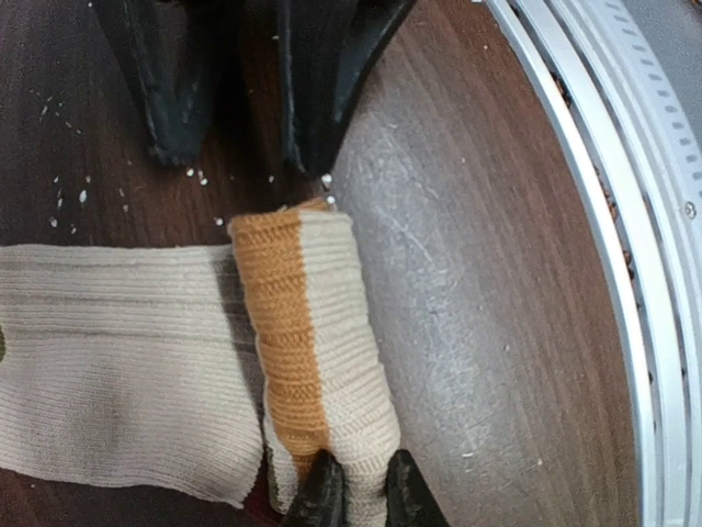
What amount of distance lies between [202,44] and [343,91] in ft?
0.174

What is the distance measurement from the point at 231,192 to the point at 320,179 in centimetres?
2.9

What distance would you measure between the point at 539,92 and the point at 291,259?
13.8 cm

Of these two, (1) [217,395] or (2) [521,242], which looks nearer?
(1) [217,395]

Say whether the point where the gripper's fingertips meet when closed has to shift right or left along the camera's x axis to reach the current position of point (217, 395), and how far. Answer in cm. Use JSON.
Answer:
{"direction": "left", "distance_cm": 4.2}

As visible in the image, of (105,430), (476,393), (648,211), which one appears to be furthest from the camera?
(648,211)

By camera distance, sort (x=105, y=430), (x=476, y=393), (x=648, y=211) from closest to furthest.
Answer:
(x=105, y=430), (x=476, y=393), (x=648, y=211)

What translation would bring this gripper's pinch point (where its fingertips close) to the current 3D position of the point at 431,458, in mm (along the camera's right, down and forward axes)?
(23, 9, 20)

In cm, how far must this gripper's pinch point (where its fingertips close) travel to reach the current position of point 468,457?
4.4

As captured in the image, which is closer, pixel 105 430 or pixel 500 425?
pixel 105 430

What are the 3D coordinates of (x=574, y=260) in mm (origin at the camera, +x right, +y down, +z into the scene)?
(86, -5, 132)

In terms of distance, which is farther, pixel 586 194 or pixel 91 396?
pixel 586 194

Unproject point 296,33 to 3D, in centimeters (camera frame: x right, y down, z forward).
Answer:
(-1.4, -5.2, 6.8)

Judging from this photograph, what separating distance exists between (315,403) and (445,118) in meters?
0.109

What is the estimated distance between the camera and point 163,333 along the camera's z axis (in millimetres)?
99

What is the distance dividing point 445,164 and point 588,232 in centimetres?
7.0

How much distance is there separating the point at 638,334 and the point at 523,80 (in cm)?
12.6

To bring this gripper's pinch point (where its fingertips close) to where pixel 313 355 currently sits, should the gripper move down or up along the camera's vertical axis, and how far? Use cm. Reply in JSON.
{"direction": "up", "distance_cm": 3.6}

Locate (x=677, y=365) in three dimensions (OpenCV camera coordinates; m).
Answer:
(0.163, 0.047, 0.138)

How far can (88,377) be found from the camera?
0.295ft

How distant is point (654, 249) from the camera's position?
14.1 cm

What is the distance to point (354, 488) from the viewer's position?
3.09 inches

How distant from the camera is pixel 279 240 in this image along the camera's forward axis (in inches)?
3.03

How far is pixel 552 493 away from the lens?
0.392ft

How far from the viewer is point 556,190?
0.134 metres

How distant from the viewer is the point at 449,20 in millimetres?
136

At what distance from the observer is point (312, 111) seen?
80 millimetres
